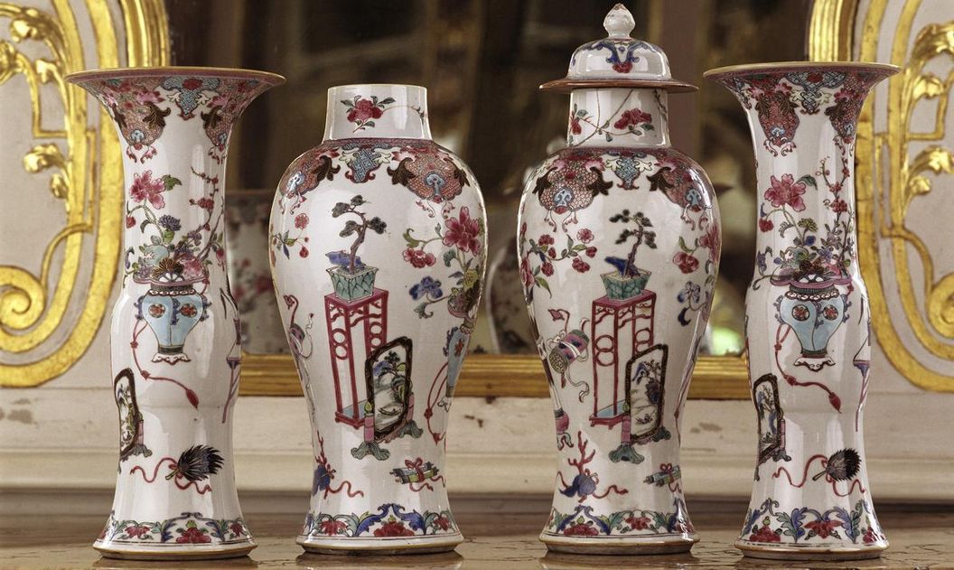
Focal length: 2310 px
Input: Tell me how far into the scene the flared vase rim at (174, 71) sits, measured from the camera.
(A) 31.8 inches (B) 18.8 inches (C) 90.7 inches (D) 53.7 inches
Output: D
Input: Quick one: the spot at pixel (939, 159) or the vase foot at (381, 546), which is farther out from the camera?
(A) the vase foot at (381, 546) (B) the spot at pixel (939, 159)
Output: B
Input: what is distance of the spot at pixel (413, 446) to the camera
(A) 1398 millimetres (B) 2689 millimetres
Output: A
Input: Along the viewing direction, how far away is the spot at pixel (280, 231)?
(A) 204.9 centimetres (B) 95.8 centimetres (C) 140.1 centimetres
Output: C
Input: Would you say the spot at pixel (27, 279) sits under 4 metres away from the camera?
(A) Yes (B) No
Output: A
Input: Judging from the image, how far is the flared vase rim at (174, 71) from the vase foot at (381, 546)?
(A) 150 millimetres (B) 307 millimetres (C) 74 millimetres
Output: B
